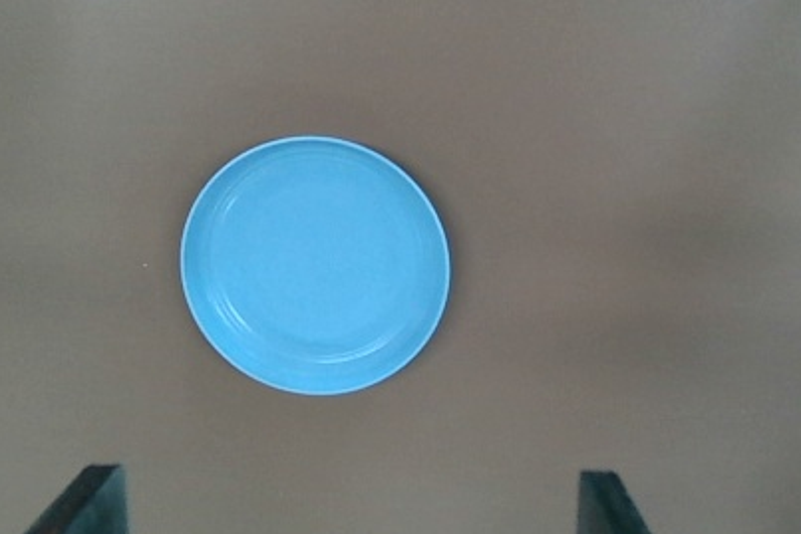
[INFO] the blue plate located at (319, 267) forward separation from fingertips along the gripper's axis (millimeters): 419
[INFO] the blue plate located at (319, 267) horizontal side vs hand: left
